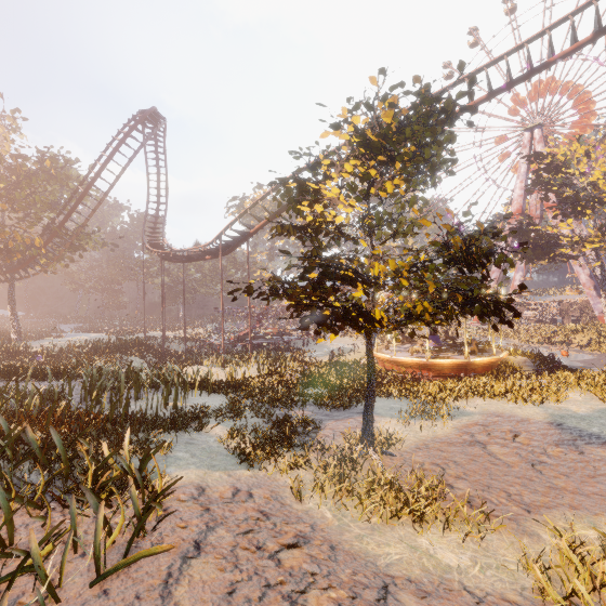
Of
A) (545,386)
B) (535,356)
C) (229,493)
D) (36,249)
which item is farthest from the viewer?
(36,249)

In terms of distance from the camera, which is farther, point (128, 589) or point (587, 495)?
point (587, 495)

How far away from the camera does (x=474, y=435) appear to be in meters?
9.04

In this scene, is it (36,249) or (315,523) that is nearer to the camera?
(315,523)

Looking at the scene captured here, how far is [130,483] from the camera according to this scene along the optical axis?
4.18 metres

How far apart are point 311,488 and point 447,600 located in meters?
2.86

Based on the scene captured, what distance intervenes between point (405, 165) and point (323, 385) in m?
11.8

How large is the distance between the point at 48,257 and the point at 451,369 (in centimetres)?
3538

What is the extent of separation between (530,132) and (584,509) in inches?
2191

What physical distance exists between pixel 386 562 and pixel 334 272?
3861 millimetres

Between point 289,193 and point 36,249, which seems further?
point 36,249

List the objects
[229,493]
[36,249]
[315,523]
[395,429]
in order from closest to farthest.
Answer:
[315,523]
[229,493]
[395,429]
[36,249]

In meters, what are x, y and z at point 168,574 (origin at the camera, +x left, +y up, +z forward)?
(1.32, -2.64, 3.51)

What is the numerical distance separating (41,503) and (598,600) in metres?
6.67

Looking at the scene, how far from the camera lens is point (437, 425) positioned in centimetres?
976

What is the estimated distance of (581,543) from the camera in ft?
15.5

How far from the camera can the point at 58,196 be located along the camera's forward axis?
3205 centimetres

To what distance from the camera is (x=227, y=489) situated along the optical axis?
578 centimetres

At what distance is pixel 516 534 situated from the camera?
17.4ft

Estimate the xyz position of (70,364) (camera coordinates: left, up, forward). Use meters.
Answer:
(13.25, -3.44, 19.75)

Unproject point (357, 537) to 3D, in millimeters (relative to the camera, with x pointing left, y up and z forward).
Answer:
(-738, -3157, 4866)

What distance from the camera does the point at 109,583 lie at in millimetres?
3279

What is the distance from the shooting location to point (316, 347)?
34501 mm
